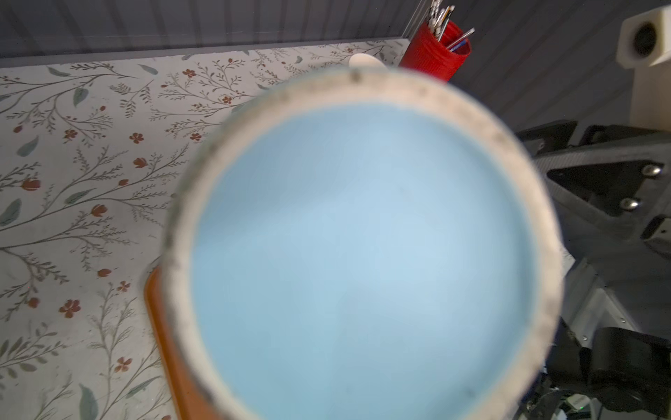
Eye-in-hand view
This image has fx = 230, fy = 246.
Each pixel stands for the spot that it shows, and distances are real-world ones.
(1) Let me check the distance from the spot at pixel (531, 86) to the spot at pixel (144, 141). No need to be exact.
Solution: 78 centimeters
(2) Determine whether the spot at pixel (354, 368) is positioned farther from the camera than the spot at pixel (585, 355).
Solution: nope
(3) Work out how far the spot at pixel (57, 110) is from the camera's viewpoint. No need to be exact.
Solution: 32 centimeters
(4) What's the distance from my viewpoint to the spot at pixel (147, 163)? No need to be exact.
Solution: 33 centimeters
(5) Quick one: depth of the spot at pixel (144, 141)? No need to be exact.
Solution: 34 centimeters
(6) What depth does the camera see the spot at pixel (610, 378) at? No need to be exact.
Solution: 31 centimeters
